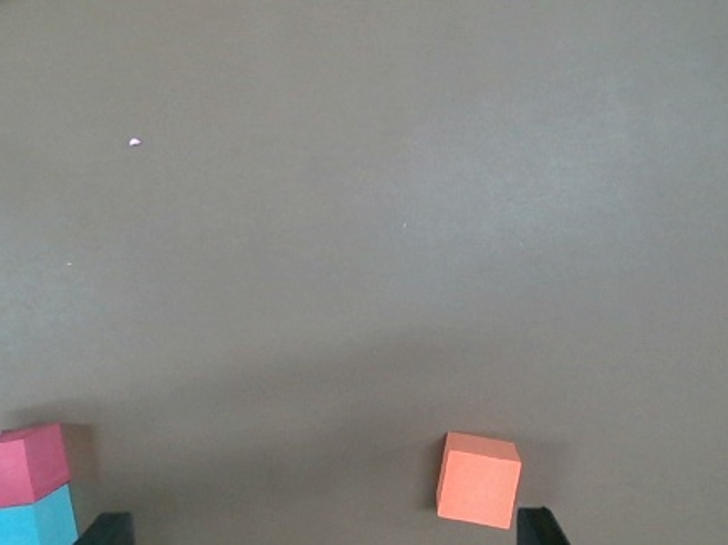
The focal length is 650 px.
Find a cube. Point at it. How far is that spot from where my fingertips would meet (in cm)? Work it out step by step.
Where the fingertips would meet: pixel (328, 517), depth ≈ 16.4 cm
Cube: pixel (15, 467), depth ≈ 58.4 cm
Ahead = object depth − fingertip depth = 58.4 − 16.4 = 42.0 cm
Right of the fingertips ≈ -31.1 cm
Down from the fingertips ≈ 10.9 cm
Distance = √(ahead² + right² + down²) = √(42.0² + (-31.1)² + 10.9²) = 53.4 cm
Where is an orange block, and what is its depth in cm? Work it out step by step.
Location: (480, 467)
Opposite edges: (471, 523), (486, 438)
Apparent span = √((486 − 471)² + (523 − 438)²) = 86 px
Physical span ≈ 7.3 cm
Distance from the camera = focal length × physical span ÷ apparent span = 650 × 7.3 ÷ 86 = 55.2 cm
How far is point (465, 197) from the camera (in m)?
0.595
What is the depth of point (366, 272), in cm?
60.8
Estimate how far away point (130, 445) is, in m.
0.638
